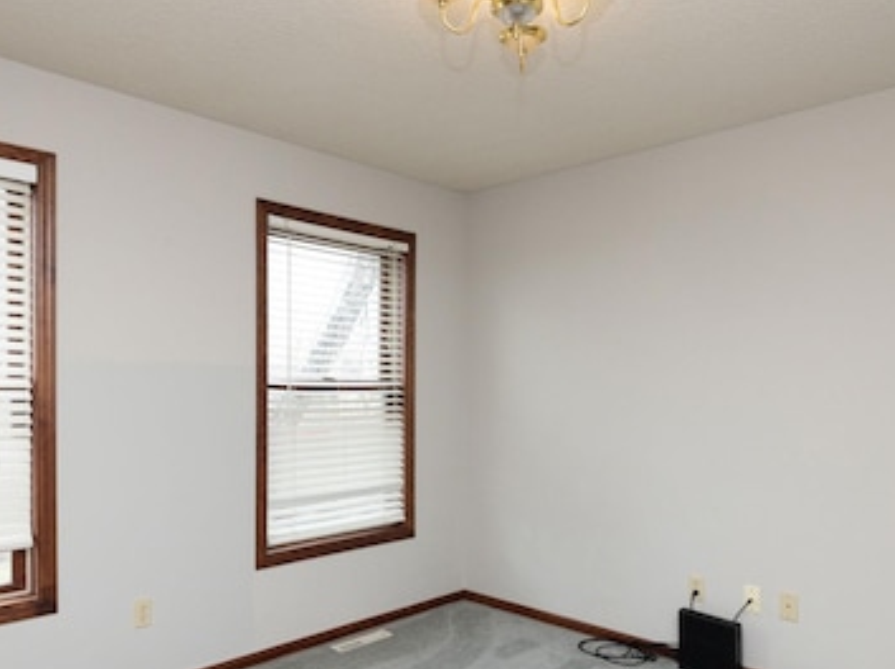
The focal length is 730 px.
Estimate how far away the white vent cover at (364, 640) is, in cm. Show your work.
Edge pixels: (332, 650), (390, 631)
Real span ≈ 32.7 cm
Apparent span = √((390 − 332)² + (650 − 631)²) = 61 px
Depth = focal length × real span ÷ apparent span = 730 × 32.7 ÷ 61 = 391.3 cm
